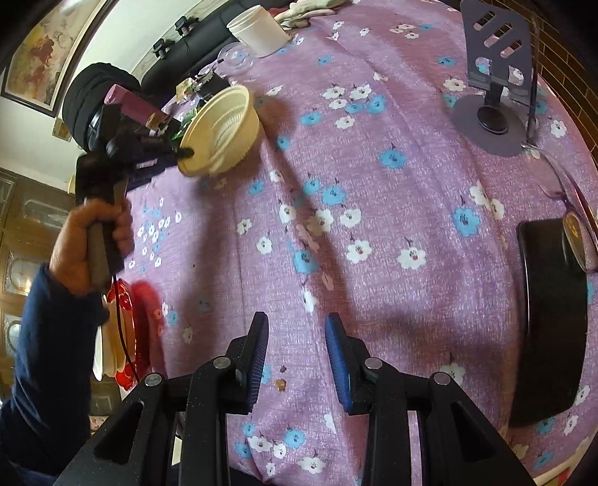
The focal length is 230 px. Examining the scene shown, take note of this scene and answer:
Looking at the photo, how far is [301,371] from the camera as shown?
0.177 m

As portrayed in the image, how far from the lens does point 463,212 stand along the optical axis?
5.31 inches

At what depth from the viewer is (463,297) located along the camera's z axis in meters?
0.132

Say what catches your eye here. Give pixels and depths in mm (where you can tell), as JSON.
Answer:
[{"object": "black phone", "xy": [551, 318]}, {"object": "red plate", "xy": [128, 334], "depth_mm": 277}, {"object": "white bowl", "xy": [106, 349], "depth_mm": 225}, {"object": "purple phone stand", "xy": [491, 84]}, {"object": "purple flowered tablecloth", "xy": [374, 179], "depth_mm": 192}]

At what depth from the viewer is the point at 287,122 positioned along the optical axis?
0.265 metres

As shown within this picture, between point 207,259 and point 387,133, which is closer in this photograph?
point 387,133

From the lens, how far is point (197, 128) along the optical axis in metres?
0.310

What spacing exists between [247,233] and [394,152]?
0.562 feet

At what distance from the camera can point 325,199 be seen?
0.212 metres

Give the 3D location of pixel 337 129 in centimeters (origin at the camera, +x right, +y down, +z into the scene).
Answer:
(4.1, -12.2, 22.5)

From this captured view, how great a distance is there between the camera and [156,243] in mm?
360

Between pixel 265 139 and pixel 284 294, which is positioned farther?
pixel 265 139

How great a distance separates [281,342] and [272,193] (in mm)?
151

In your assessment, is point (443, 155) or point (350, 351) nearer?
point (350, 351)

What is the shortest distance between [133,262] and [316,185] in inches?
15.92

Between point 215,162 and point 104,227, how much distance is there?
0.481ft

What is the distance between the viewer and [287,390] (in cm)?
17.6

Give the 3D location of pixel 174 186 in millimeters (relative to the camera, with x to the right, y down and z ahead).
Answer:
(-224, -105, 370)
